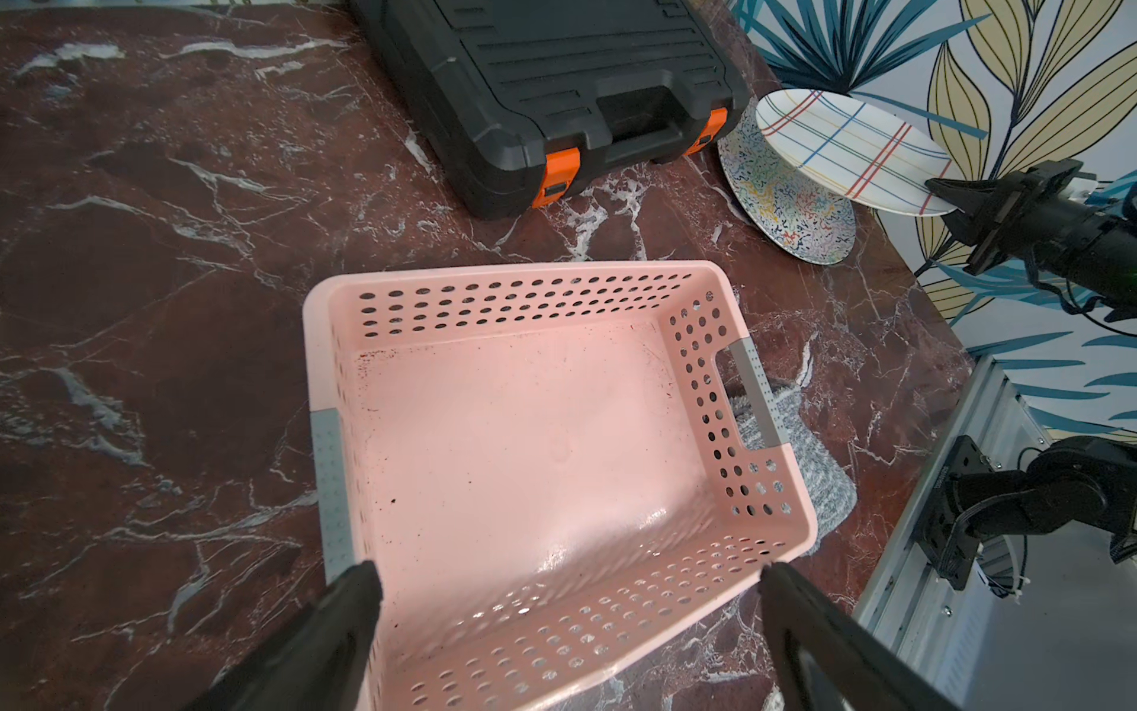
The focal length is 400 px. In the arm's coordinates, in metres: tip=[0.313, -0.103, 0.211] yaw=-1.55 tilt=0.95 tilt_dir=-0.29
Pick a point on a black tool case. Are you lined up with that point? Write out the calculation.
Black tool case: at (551, 95)
Spot straight below the gripper: (451, 555)
Error right in the image: about 0.033 m
Error up in the image: about 0.319 m
Image right, in the arm's axes = (cos(yaw), sin(yaw)) = (cos(-1.55), sin(-1.55)) = (0.021, -1.000)
Image up, in the arm's axes = (-sin(yaw), cos(yaw)) = (1.000, 0.021)
Move = error right * image right + error up * image up = 0.033 * (0.021, -1.000) + 0.319 * (1.000, 0.021) = (0.320, -0.026) m
Target = tip + move = (0.313, -0.103) + (0.320, -0.026) = (0.633, -0.129) m
Distance to move = sqrt(0.320^2 + (-0.026)^2) = 0.321 m
Lined up (within 0.02 m)? 0.321 >= 0.02, so no
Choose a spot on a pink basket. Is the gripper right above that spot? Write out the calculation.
Pink basket: at (551, 492)
Spot straight below the gripper: (451, 555)
Error right in the image: about 0.068 m
Error up in the image: about 0.039 m
Image right, in the arm's axes = (cos(yaw), sin(yaw)) = (cos(-1.55), sin(-1.55)) = (0.021, -1.000)
Image up, in the arm's axes = (-sin(yaw), cos(yaw)) = (1.000, 0.021)
Move = error right * image right + error up * image up = 0.068 * (0.021, -1.000) + 0.039 * (1.000, 0.021) = (0.040, -0.067) m
Target = tip + move = (0.313, -0.103) + (0.040, -0.067) = (0.353, -0.170) m
Distance to move = sqrt(0.040^2 + (-0.067)^2) = 0.078 m
Lined up (within 0.02 m)? 0.078 >= 0.02, so no
